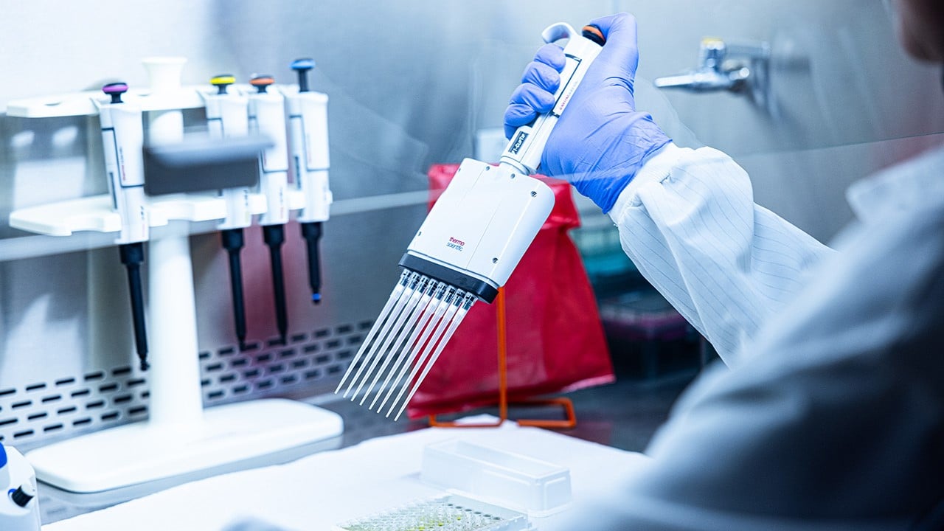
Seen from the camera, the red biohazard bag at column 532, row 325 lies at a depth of 1.4m.
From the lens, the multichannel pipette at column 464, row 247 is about 1.1m away.
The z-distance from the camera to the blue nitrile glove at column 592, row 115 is 1.1m.
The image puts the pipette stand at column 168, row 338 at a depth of 1.3m.
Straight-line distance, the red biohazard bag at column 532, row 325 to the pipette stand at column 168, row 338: 0.3m.
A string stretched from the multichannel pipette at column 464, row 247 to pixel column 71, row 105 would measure 0.4m.
